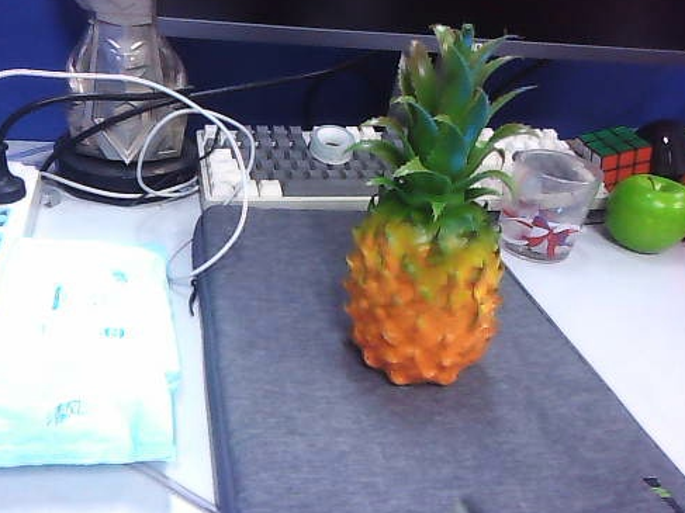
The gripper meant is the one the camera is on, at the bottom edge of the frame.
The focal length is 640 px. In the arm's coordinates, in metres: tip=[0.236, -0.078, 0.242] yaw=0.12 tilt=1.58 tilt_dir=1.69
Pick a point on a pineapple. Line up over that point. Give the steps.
Pineapple: pixel (426, 269)
Going straight down, the gripper lands: below the picture
Error right in the picture ≈ 0.107 m
Error up in the picture ≈ 0.260 m
Picture right, in the arm's axes = (cos(yaw), sin(yaw)) = (cos(0.12), sin(0.12)) = (0.993, 0.120)
Picture up, in the arm's axes = (-sin(yaw), cos(yaw)) = (-0.120, 0.993)
Move = error right × picture right + error up × picture up = 0.107 × (0.993, 0.120) + 0.260 × (-0.120, 0.993) = (0.075, 0.271) m
New position = tip + move = (0.236, -0.078) + (0.075, 0.271) = (0.311, 0.193) m
Length of the move = √(0.075² + 0.271²) = 0.281 m
Lined up before the move (within 0.02 m)? 0.281 ≥ 0.02, so no
